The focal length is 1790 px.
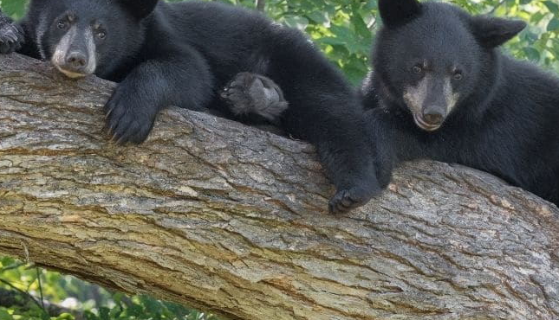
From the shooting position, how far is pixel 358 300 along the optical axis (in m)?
8.05

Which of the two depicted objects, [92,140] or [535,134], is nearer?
[92,140]

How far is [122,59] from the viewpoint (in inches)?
409

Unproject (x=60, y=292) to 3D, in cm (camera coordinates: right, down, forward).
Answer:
(-207, 126, 1690)

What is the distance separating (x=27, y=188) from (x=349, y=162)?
1.76m

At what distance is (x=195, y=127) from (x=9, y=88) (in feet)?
3.04

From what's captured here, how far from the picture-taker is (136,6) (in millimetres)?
10207

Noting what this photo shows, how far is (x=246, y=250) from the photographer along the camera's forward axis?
7934 millimetres

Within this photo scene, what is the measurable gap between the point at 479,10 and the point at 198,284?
6945mm

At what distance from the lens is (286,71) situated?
430 inches

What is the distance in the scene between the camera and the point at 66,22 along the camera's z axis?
32.4 feet

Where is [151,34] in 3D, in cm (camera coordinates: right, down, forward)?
(-75, -74, 1047)

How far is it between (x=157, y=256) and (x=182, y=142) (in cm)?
61

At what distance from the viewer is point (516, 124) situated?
1112 cm

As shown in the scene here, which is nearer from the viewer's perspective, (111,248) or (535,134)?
(111,248)

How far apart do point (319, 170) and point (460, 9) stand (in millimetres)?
3012

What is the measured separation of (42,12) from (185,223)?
2.59 meters

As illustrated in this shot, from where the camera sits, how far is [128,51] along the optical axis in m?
10.4

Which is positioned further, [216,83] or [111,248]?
[216,83]

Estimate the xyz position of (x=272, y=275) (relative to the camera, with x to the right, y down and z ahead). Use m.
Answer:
(-0.03, 0.52, 7.97)

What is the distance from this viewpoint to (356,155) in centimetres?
885
